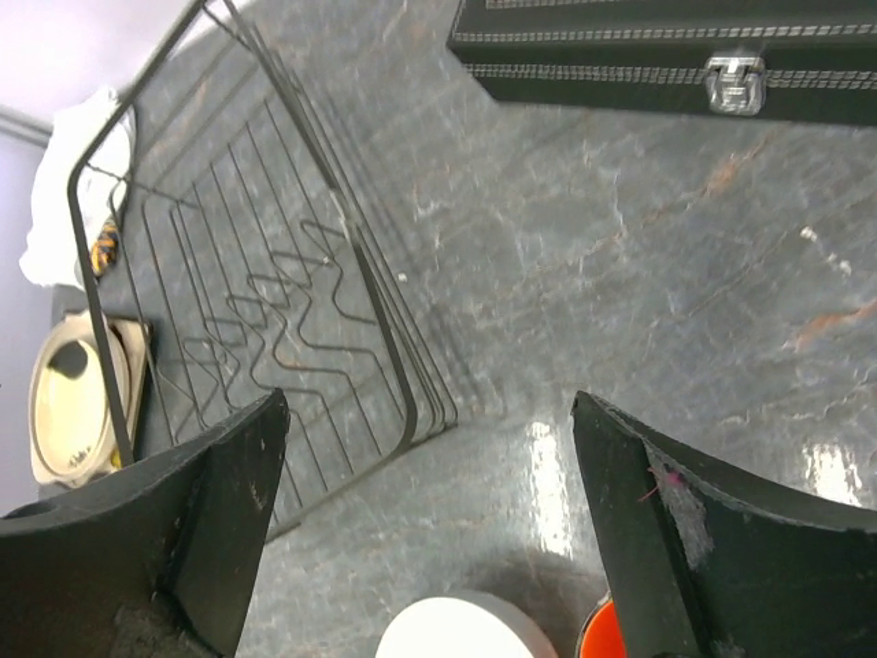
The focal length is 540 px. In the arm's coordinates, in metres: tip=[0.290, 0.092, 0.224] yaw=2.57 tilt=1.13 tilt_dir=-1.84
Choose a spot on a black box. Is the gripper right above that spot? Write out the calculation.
Black box: pixel (796, 61)
Spot straight below the gripper: (619, 415)
Gap right in the picture: about 0.107 m
Gap up in the picture: about 0.158 m
Picture right, in the arm's axes = (cos(yaw), sin(yaw)) = (cos(2.57), sin(2.57)) = (-0.841, 0.541)
Picture up, in the arm's axes = (-sin(yaw), cos(yaw)) = (-0.541, -0.841)
Move = gap right * picture right + gap up * picture up = 0.107 * (-0.841, 0.541) + 0.158 * (-0.541, -0.841) = (-0.175, -0.075) m
Goal = tip + move = (0.290, 0.092) + (-0.175, -0.075) = (0.115, 0.017) m
Length of the move = sqrt((-0.175)^2 + (-0.075)^2) = 0.190 m
Lined up (within 0.02 m)? 0.190 >= 0.02, so no
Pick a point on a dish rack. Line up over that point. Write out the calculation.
Dish rack: pixel (254, 267)
Spot straight below the gripper: (619, 415)
Gap right in the picture: about -0.336 m
Gap up in the picture: about 0.149 m
Picture right, in the arm's axes = (cos(yaw), sin(yaw)) = (cos(2.57), sin(2.57)) = (-0.841, 0.541)
Picture up, in the arm's axes = (-sin(yaw), cos(yaw)) = (-0.541, -0.841)
Move = gap right * picture right + gap up * picture up = -0.336 * (-0.841, 0.541) + 0.149 * (-0.541, -0.841) = (0.202, -0.307) m
Goal = tip + move = (0.290, 0.092) + (0.202, -0.307) = (0.492, -0.215) m
Length of the move = sqrt(0.202^2 + (-0.307)^2) = 0.367 m
Lined up already (within 0.02 m)? 0.367 >= 0.02, so no
